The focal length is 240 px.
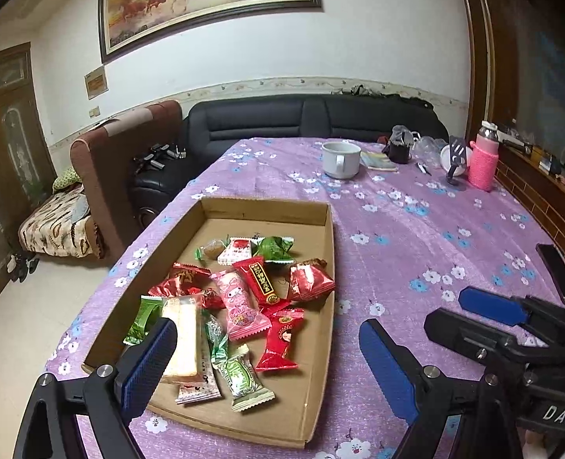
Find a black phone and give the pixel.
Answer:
(558, 273)

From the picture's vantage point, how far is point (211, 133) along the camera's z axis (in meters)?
1.539

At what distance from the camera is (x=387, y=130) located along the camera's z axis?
1400 millimetres

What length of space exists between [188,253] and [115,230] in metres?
1.187

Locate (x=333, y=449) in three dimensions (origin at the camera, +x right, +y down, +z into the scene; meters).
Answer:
(0.043, 0.164, 0.122)

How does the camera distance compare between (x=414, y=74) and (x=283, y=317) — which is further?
(x=414, y=74)

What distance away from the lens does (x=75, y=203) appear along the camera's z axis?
54.23 inches

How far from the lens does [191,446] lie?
11.9 centimetres

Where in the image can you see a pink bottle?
[483,159]

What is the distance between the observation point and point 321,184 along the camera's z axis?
46.4 cm

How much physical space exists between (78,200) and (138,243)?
1670 mm

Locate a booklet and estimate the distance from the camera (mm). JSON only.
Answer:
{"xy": [378, 161], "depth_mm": 584}

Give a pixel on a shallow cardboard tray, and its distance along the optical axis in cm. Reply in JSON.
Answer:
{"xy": [312, 357], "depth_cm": 19.2}

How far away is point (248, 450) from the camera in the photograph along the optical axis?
4.83 inches

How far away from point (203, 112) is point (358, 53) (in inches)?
47.32

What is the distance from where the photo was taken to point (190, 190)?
1.530 ft

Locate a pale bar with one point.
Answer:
[181, 340]

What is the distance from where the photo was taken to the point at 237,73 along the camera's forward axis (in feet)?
4.991

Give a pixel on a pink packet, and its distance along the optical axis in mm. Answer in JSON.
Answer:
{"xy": [240, 303], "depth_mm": 215}

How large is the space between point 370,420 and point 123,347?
0.817ft

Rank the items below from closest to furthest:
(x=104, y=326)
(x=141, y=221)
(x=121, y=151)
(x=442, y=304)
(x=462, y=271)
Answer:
1. (x=104, y=326)
2. (x=442, y=304)
3. (x=462, y=271)
4. (x=121, y=151)
5. (x=141, y=221)

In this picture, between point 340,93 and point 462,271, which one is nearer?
point 462,271

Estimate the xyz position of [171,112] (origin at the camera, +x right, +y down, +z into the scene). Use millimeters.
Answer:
(-813, -901, 1523)
